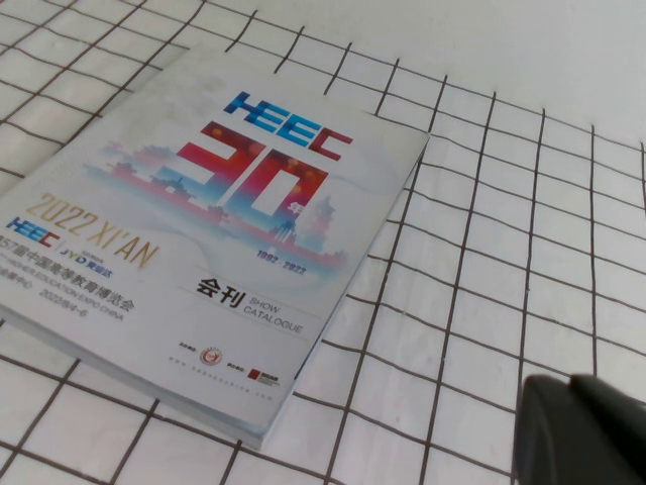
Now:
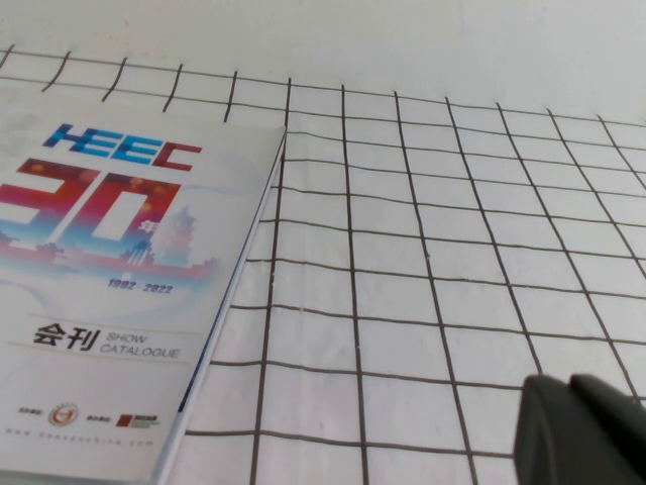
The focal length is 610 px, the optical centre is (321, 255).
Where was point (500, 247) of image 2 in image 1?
[598, 297]
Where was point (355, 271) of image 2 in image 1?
[458, 288]
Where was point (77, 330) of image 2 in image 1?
[229, 289]
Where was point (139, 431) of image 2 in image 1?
[264, 386]
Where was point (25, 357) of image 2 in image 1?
[189, 301]
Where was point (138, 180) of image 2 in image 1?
[295, 161]
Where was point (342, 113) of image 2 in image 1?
[487, 123]
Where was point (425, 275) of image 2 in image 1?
[520, 308]
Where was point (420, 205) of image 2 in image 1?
[535, 237]
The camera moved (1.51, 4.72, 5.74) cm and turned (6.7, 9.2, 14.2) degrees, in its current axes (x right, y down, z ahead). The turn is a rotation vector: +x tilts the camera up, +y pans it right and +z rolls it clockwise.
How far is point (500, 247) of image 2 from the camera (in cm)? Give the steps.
In image 1: (598, 297)
Lens distortion: small
Without the rotation = (598, 297) rotated by (-6.7, -9.2, -14.2) degrees = (500, 310)
Parallax in y = 310 − 247 = 63 px
Pixels from centre = 310 − 255 = 55 px
Depth = (focal length × move down − pixels from centre × move ahead) ÷ parallax = (610 × 4.72 − 55 × 5.74) ÷ 63 = (2879.2 − 315.7) ÷ 63 = 2563.5 ÷ 63 = 40.7 cm
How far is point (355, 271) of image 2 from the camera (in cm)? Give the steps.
In image 1: (458, 288)
Lens distortion: small
Without the rotation = (458, 288) rotated by (-6.7, -9.2, -14.2) degrees = (372, 336)
Parallax in y = 336 − 271 = 65 px
Pixels from centre = 336 − 255 = 81 px
Depth = (focal length × move down − pixels from centre × move ahead) ÷ parallax = (610 × 4.72 − 81 × 5.74) ÷ 65 = (2879.2 − 464.94) ÷ 65 = 2414.26 ÷ 65 = 37.1 cm
